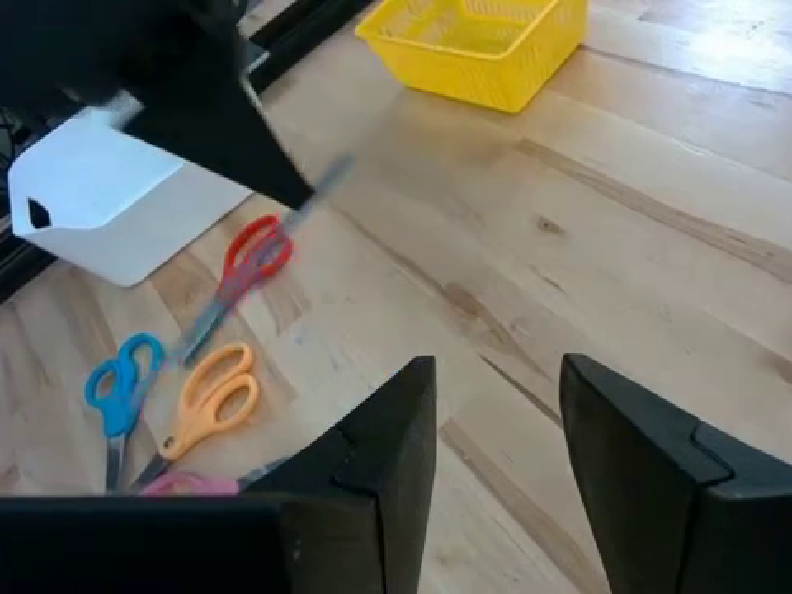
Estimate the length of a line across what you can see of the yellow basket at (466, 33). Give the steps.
Physical size ≈ 14.4 cm
Edges: (380, 56), (566, 56)
Apparent size = 566 - 380 = 186 px
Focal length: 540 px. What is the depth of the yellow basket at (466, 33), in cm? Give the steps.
Distance = focal length * physical size / apparent size = 540 * 14.4 / 186 = 41.8 cm
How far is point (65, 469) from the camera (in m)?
0.343
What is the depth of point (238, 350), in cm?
34.3
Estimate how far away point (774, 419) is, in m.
0.220
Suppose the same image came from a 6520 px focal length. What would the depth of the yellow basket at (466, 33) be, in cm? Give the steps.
Distance = focal length * physical size / apparent size = 6520 * 14.4 / 186 = 504.8 cm
